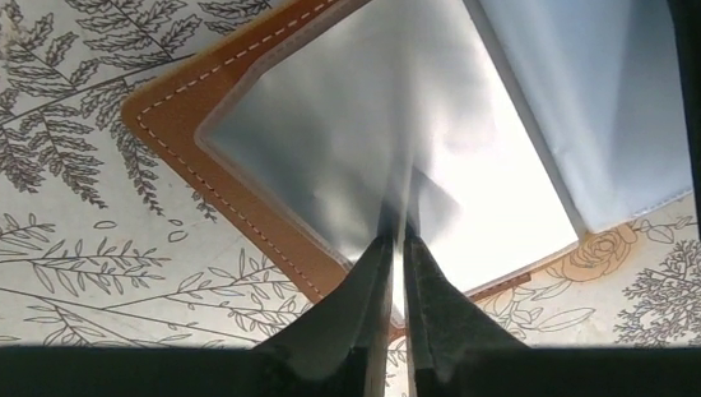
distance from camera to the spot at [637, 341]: 193 millimeters
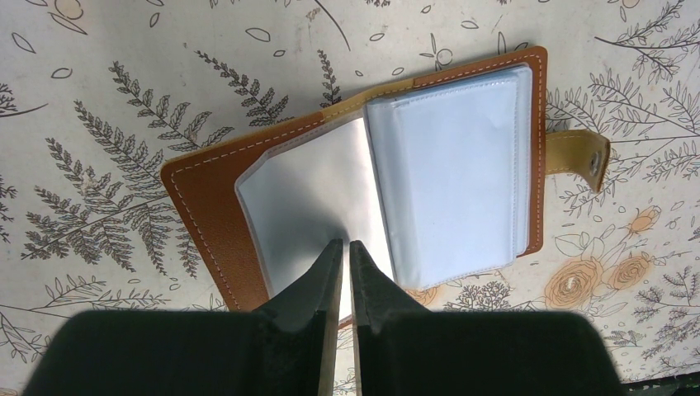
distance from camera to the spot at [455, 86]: 139 millimeters
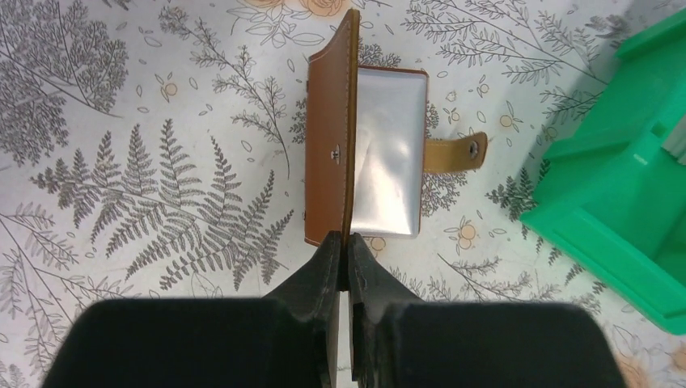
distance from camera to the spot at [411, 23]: 232 millimeters
